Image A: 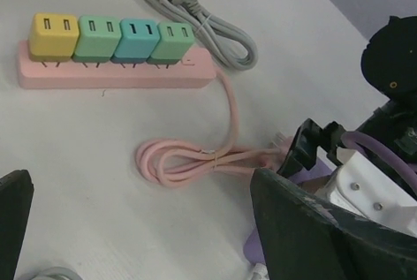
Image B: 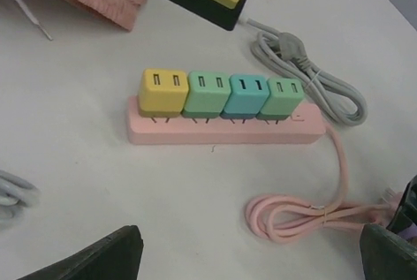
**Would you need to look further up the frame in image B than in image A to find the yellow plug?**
No.

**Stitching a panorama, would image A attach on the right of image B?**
Yes.

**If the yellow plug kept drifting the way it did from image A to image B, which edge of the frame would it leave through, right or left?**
Right.

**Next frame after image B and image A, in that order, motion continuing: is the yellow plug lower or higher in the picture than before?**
Higher.

